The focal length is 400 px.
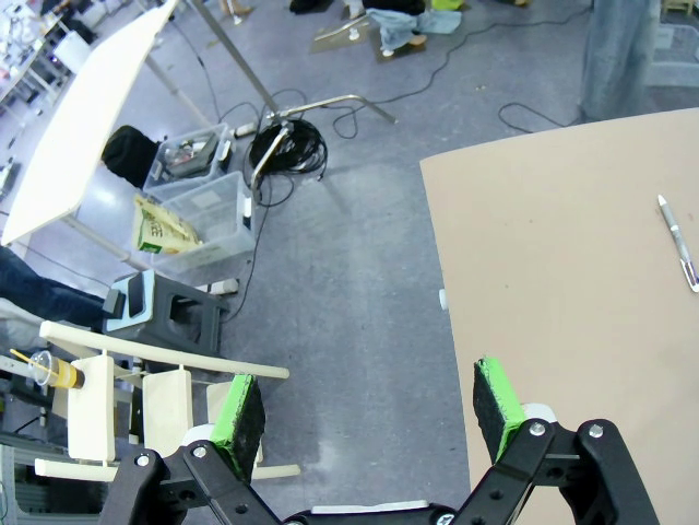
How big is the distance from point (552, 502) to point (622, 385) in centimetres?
15.4

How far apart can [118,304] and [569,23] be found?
259.7cm

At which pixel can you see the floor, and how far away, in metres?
(350, 273), 1.540 metres

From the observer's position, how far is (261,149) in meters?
1.963

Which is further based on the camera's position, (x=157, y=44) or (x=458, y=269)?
(x=157, y=44)

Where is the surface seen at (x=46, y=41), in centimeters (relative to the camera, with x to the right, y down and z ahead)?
(-474.5, -354.9, 410.6)

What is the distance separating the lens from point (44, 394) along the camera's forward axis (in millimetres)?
1835

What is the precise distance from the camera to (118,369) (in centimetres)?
123.6

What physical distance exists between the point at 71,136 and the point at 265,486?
1508 mm

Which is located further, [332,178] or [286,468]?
[332,178]

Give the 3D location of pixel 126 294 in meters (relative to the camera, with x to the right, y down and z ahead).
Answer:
(-0.825, 0.100, 1.306)

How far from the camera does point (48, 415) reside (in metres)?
1.965

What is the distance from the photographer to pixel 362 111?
6.167 feet

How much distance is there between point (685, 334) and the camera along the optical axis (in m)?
0.351

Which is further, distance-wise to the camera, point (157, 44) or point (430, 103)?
point (157, 44)

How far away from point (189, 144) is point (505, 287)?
2.074 metres

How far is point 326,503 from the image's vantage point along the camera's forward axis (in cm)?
122.8

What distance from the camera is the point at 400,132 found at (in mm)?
1740
